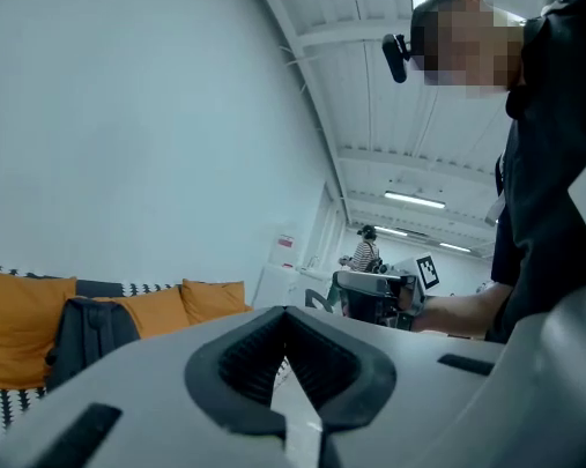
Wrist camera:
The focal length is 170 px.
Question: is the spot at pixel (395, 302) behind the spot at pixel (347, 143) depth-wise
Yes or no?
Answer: No

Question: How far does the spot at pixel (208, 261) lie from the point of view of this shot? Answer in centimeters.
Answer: 107.6

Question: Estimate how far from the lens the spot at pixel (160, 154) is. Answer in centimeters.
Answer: 63.7

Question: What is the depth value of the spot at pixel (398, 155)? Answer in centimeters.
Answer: 229.1

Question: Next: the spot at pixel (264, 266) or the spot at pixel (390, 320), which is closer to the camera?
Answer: spot at pixel (390, 320)

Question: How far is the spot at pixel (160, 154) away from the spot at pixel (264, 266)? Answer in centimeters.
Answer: 132.9

